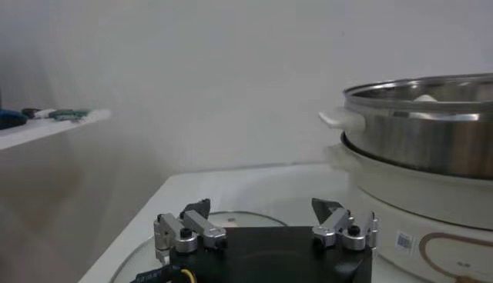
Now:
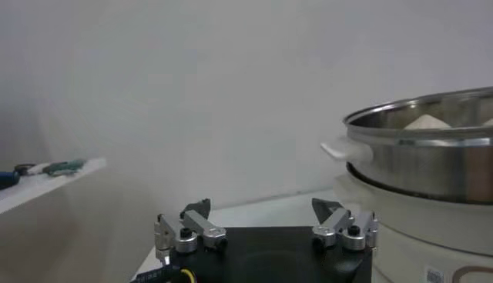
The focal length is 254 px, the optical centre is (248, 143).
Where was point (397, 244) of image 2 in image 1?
[377, 211]
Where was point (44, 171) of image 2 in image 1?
[50, 115]
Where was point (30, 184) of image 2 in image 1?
[36, 125]
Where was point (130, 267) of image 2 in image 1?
[127, 217]
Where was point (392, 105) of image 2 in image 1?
[393, 84]
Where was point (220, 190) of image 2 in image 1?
[218, 153]
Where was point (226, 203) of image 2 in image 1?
[221, 166]
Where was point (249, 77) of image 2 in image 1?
[258, 43]
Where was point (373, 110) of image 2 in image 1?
[373, 86]
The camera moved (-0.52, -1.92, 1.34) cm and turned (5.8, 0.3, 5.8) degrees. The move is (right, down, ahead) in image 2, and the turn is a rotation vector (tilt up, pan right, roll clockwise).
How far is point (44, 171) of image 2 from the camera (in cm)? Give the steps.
In image 1: (50, 115)
Lens distortion: small
Without the rotation = (50, 115) rotated by (-5.8, -0.3, -5.8) degrees = (48, 161)
Disparity in y = 161 - 171 = -10 px
Pixels from centre = 161 - 143 = 18 px
Depth = (focal length × move down - pixels from centre × move ahead) / disparity = (254 × (-1.92) - 18 × 1.34) / (-10) = (-487.68 - 24.12) / (-10) = -511.8 / (-10) = 51.2 cm
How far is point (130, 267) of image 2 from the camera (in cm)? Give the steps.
In image 1: (127, 217)
Lens distortion: small
Without the rotation = (127, 217) rotated by (-5.8, -0.3, -5.8) degrees = (130, 259)
Disparity in y = 259 - 267 = -8 px, too small to triangulate
Depth by eye ≈ 73.5 cm
